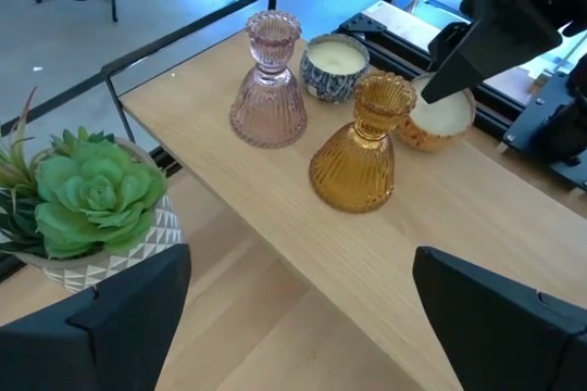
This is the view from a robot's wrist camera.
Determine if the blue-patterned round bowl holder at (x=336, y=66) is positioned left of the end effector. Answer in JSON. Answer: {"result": false}
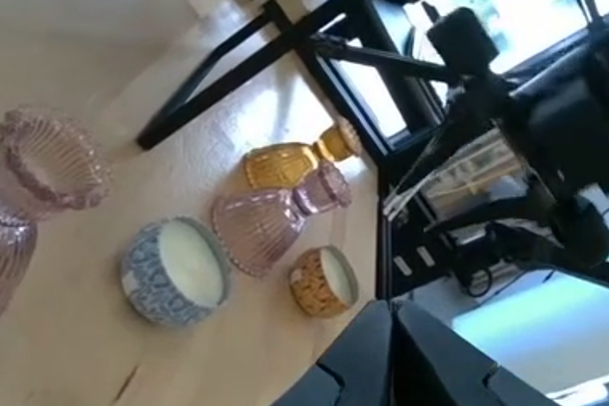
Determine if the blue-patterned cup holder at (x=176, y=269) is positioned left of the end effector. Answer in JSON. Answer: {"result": true}
